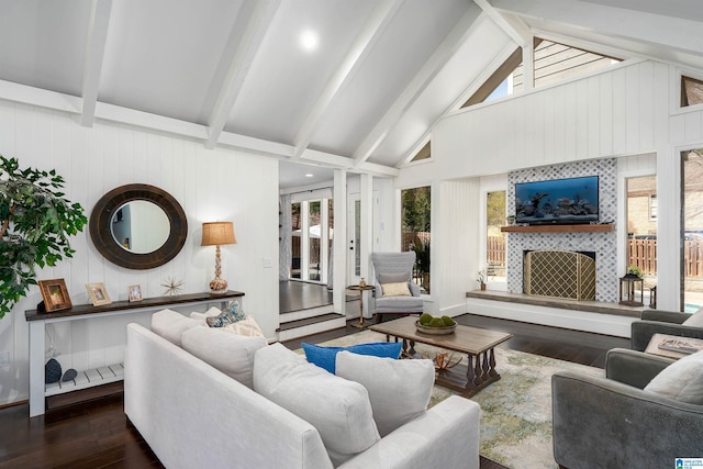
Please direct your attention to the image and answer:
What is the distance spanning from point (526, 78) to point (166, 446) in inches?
237

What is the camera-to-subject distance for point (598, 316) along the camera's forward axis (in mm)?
4902

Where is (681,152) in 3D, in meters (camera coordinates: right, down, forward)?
(3.75, -0.93, 4.06)

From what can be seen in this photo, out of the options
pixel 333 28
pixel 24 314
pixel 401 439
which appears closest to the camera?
pixel 401 439

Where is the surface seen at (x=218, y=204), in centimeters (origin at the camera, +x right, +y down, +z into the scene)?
(-160, -36, 429)

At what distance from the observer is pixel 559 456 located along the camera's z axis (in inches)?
79.4

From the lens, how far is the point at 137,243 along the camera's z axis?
144 inches

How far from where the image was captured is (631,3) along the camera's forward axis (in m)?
3.17

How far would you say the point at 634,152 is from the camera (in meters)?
4.39

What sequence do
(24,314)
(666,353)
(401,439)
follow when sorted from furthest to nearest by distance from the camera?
(24,314) → (666,353) → (401,439)

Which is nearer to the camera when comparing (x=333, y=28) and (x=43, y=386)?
(x=43, y=386)

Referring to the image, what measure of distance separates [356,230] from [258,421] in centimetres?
555

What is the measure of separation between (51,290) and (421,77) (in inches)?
184

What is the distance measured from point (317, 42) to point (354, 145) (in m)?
1.97

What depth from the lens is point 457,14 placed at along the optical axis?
14.2 ft

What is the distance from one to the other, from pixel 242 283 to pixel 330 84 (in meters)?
2.67

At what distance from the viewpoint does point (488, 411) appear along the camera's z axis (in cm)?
278

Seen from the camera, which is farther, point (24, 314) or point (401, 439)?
point (24, 314)

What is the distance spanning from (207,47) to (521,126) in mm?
4317

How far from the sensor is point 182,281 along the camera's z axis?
4016 millimetres

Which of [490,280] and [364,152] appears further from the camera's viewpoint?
[490,280]

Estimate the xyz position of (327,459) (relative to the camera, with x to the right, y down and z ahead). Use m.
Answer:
(-0.08, 0.72, 1.15)

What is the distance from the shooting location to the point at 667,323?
116 inches
